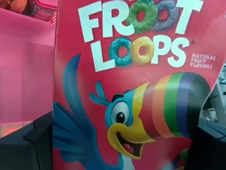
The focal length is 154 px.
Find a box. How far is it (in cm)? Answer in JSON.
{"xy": [132, 85], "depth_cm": 6.1}
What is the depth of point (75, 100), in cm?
6.2
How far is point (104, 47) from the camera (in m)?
0.058
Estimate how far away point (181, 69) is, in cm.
5.9
